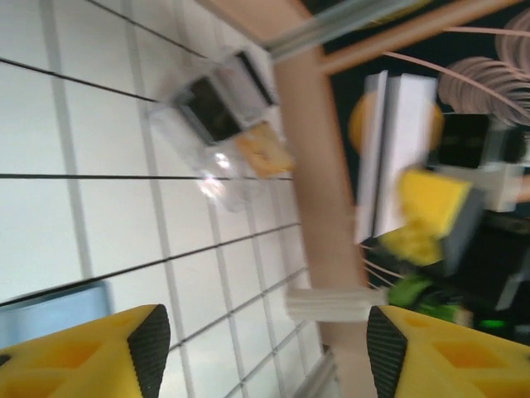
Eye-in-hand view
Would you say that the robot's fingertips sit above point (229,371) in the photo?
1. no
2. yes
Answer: 2
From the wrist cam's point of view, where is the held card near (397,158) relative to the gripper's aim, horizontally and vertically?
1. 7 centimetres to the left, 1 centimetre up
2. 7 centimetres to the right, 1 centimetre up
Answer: 2
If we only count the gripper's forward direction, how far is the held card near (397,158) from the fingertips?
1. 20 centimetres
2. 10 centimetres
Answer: 2
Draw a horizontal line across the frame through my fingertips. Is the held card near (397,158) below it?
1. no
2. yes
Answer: 1
